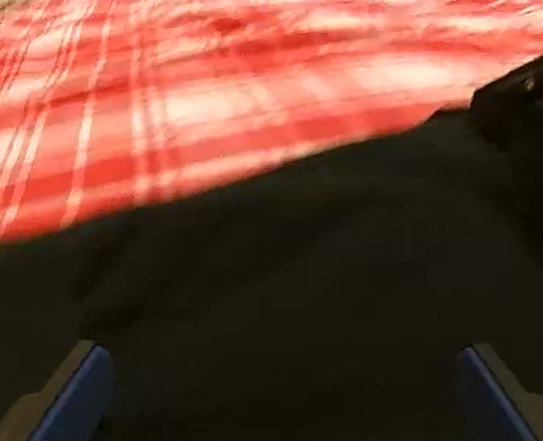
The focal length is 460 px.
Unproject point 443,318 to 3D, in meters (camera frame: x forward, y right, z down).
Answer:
(0.137, 0.055, 0.031)

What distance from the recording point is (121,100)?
1.050 feet

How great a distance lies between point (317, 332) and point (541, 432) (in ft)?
0.256

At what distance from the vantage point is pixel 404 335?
5.29 inches

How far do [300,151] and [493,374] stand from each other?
16.9 cm

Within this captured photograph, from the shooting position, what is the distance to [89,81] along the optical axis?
0.362m

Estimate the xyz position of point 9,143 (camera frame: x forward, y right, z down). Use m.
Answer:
(0.286, -0.187, -0.055)

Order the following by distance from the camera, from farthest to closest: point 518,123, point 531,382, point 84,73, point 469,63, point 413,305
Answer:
point 84,73 > point 469,63 > point 518,123 > point 413,305 > point 531,382

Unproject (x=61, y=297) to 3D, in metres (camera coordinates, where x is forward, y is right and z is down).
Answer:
(0.148, -0.074, 0.027)

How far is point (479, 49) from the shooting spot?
37.1 cm

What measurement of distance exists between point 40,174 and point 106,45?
0.270m

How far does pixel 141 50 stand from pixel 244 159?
0.255 meters

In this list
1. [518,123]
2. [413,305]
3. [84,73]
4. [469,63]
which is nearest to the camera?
[413,305]

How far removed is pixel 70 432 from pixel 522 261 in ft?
0.512

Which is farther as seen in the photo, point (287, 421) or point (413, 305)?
point (413, 305)

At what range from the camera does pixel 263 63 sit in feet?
1.159

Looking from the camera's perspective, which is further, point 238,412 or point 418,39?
point 418,39

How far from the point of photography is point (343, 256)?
0.158 meters

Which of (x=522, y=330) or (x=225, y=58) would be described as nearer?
(x=522, y=330)

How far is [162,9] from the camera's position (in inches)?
22.63

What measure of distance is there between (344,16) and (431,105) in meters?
0.235

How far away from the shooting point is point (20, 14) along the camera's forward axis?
0.764m

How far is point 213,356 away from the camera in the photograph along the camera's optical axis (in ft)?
0.436
